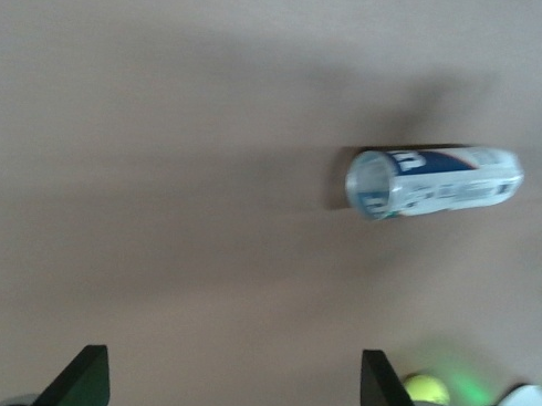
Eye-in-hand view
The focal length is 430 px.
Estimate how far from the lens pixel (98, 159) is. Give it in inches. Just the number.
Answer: 14.3
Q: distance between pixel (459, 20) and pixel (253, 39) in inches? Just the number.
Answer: 9.9
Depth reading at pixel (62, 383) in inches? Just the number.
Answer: 4.8
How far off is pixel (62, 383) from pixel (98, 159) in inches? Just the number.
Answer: 10.8
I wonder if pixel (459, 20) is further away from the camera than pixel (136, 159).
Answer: Yes.
